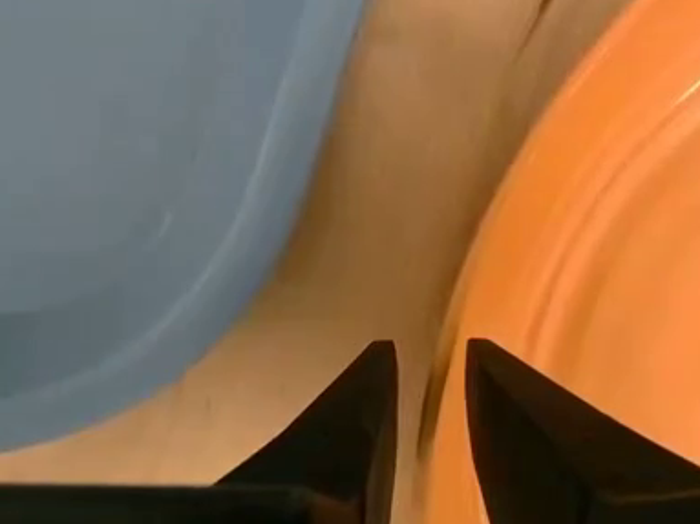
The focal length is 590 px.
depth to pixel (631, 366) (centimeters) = 14.4
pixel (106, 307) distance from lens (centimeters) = 11.5
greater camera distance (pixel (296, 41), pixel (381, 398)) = pixel (296, 41)
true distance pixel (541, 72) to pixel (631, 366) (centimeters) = 7.4
